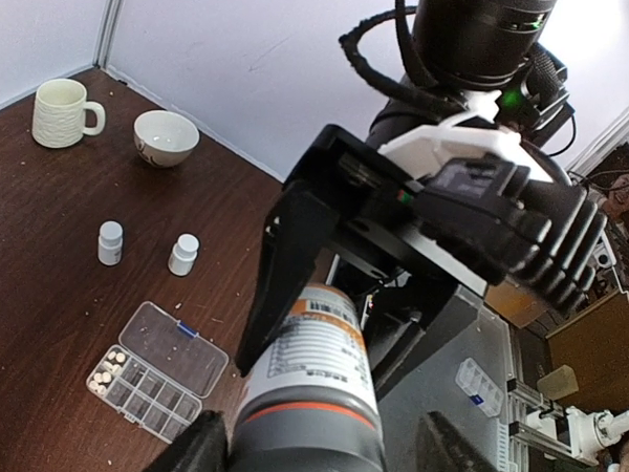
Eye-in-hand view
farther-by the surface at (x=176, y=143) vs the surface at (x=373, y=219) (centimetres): 46.1
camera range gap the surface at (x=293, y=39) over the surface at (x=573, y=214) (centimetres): 54.6
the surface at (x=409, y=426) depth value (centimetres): 49.4
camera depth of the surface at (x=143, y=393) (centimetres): 34.2
